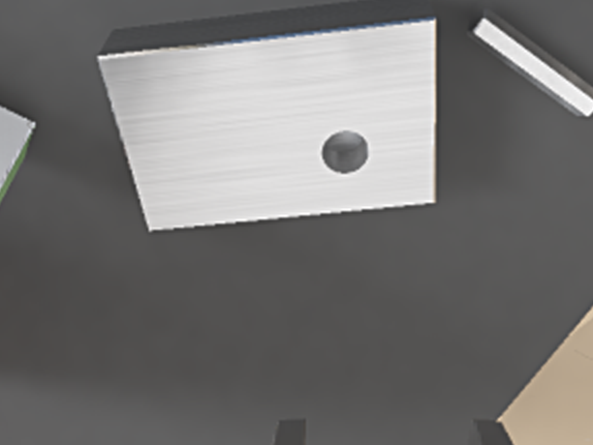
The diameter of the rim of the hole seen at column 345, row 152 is 1.1 cm.
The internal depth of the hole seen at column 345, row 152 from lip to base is 1.0 cm.
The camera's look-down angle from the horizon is 57°.
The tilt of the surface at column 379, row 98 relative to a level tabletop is 0°.
